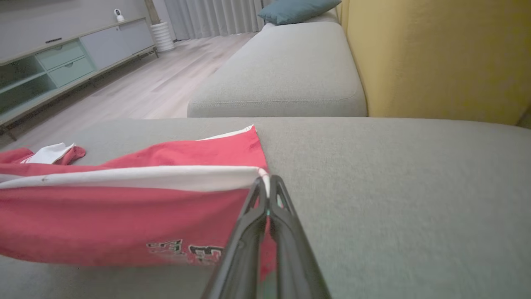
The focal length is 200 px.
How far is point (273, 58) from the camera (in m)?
0.77
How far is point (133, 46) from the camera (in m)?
2.42
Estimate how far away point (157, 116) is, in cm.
139.9
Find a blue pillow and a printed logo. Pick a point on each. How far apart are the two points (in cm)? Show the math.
Blue pillow: pixel (296, 10), depth ≈ 135.9 cm
Printed logo: pixel (187, 249), depth ≈ 17.5 cm
Difference in the image plane ≈ 115.9 cm
Depth difference = 135.9 - 17.5 = 118.4 cm
Total distance = sqrt(difference in the image plane^2 + depth difference^2) = sqrt(115.9^2 + 118.4^2) = 165.7 cm
